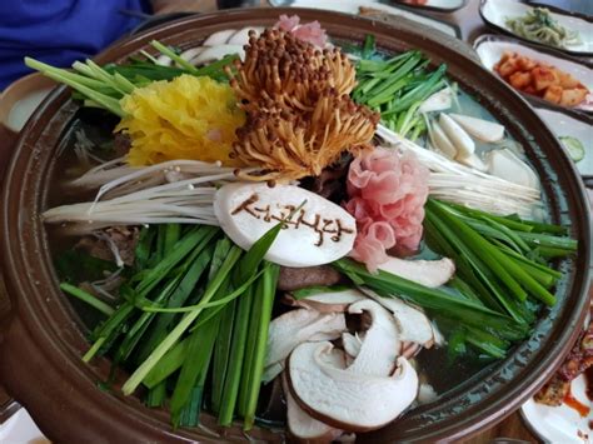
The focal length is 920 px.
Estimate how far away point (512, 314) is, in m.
0.554
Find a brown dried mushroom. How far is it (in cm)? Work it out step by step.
Pixel: (297, 108)
Opposite edges: (267, 30), (320, 171)
Span in pixels = sqrt((320 - 267)**2 + (171 - 30)**2) = 151 px
Actual span ~ 8.7 cm
Depth = focal length * actual span / span in pixels = 920 * 8.7 / 151 = 53.0 cm
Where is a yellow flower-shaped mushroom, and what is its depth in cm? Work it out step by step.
Pixel: (182, 121)
Opposite edges: (118, 125), (244, 119)
Span in pixels = sqrt((244 - 118)**2 + (125 - 119)**2) = 126 px
Actual span ~ 7.9 cm
Depth = focal length * actual span / span in pixels = 920 * 7.9 / 126 = 57.7 cm
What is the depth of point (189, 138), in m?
0.572
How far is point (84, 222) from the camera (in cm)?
56.6
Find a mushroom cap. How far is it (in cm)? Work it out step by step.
Pixel: (298, 234)
Opposite edges: (214, 201), (353, 242)
Span in pixels = sqrt((353 - 214)**2 + (242 - 201)**2) = 145 px
Actual span ~ 8.5 cm
Depth = focal length * actual span / span in pixels = 920 * 8.5 / 145 = 53.9 cm
